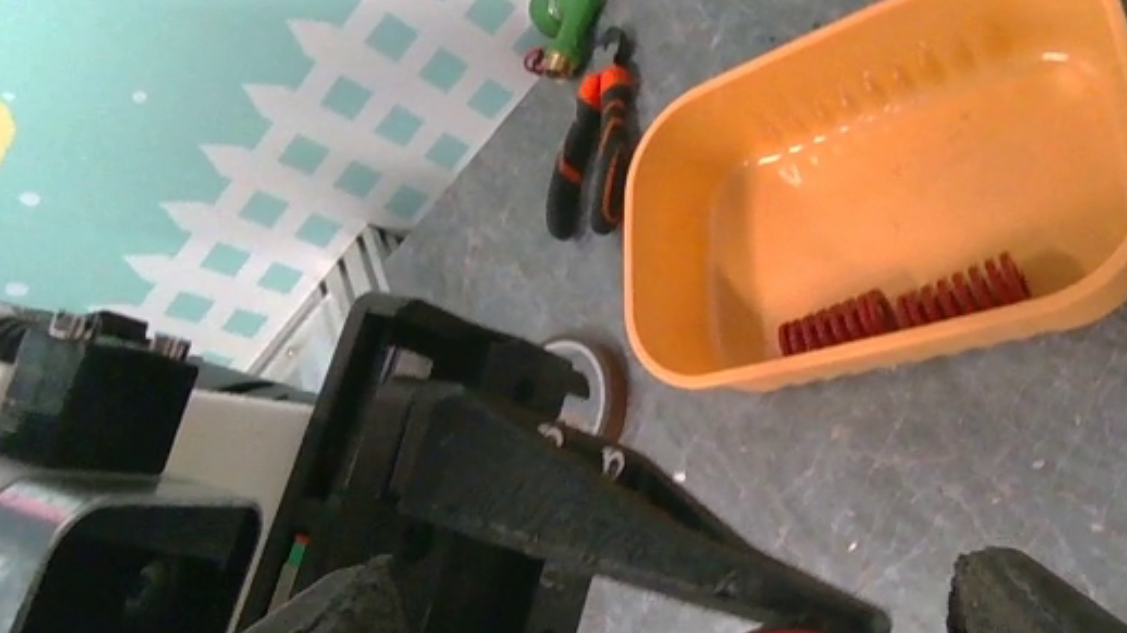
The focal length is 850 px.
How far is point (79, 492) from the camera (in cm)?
10.5
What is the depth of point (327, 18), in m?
0.602
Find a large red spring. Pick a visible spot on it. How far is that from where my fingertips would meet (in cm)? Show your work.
Where the fingertips would meet: at (652, 600), depth ≈ 9.6 cm
Large red spring: at (991, 286), depth ≈ 35.9 cm
Forward = object depth - fingertip depth = 35.9 - 9.6 = 26.3 cm
Right of the fingertips ≈ 14.7 cm
Down from the fingertips ≈ -4.3 cm
Straight-line distance = sqrt(forward^2 + right^2 + down^2) = sqrt(26.3^2 + 14.7^2 + (-4.3)^2) = 30.4 cm
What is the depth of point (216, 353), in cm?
76.5
